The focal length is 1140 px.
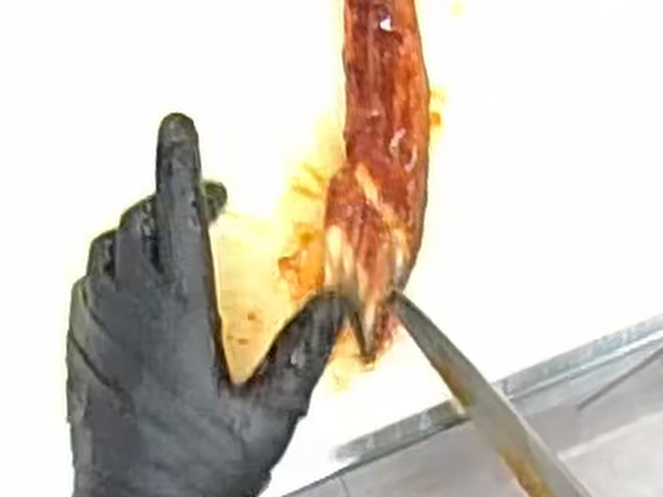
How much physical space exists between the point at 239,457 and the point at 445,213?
0.484 ft

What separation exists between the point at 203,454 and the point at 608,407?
0.957 m

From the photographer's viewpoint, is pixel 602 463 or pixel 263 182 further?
pixel 602 463

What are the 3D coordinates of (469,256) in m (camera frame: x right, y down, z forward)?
(0.061, 0.003, 0.502)

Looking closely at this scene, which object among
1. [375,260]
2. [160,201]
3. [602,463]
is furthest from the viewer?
[602,463]

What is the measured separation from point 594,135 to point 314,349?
175mm

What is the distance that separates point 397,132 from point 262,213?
7.0 centimetres

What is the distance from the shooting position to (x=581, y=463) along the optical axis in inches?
50.56

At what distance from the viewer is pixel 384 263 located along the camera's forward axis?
1.616 feet

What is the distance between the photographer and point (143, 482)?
1.409 feet

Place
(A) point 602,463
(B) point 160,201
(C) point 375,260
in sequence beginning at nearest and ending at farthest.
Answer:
(B) point 160,201 < (C) point 375,260 < (A) point 602,463

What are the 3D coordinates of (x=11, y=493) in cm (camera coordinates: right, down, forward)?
(-14.6, 11.2, 53.2)

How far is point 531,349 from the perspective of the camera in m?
0.490

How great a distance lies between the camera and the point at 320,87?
1.707 ft

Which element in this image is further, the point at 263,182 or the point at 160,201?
the point at 263,182

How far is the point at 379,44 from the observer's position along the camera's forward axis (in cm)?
50.8

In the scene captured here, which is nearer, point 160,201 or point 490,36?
point 160,201

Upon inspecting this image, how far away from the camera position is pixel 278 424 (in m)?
0.437

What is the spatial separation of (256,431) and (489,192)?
0.159 metres

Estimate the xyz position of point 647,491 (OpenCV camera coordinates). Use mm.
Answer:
(365, 282, 1302)

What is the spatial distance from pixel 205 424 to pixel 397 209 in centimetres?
13.2

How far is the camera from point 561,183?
0.517m

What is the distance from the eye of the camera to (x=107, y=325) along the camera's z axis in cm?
44.3
